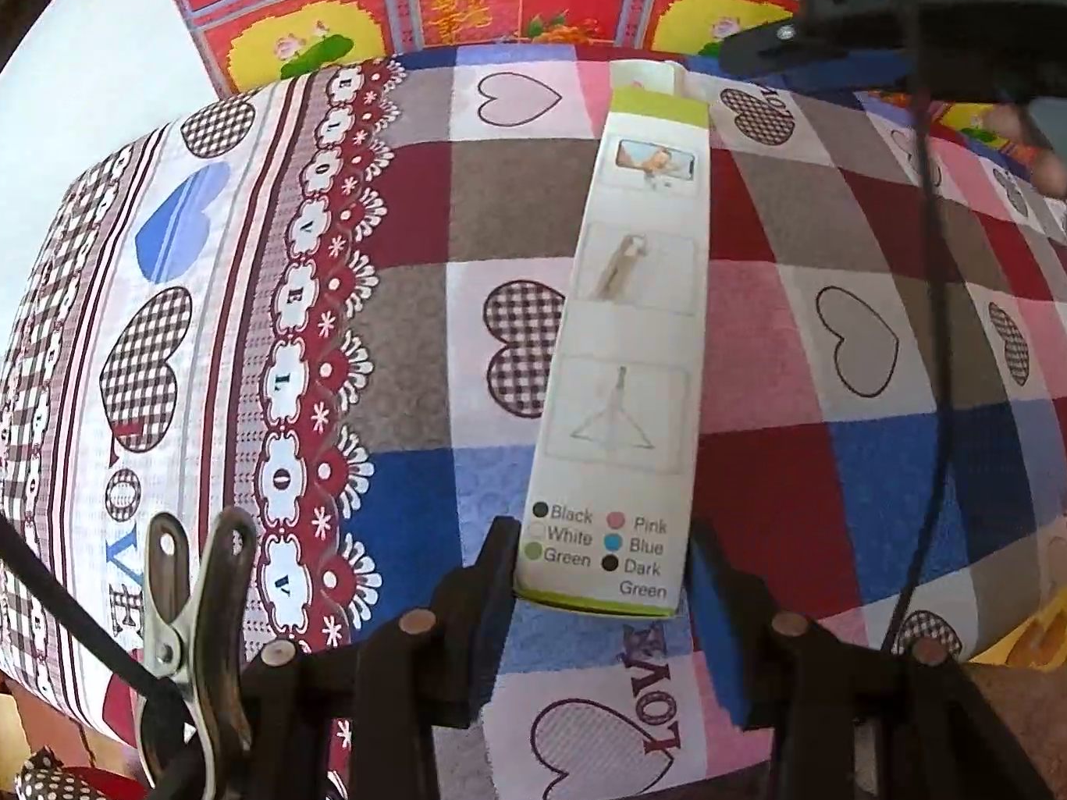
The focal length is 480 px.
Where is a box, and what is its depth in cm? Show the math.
Pixel: (627, 344)
Opposite edges: (558, 332), (704, 352)
Apparent span = √((704 - 558)² + (352 - 332)²) = 147 px
Real span ≈ 3.9 cm
Distance = focal length × real span / apparent span = 480 × 3.9 / 147 = 12.7 cm
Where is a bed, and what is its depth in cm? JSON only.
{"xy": [814, 360], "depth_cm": 19.6}
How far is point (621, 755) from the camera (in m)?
0.13
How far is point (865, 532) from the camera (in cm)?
17.3
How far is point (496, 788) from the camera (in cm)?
12.5
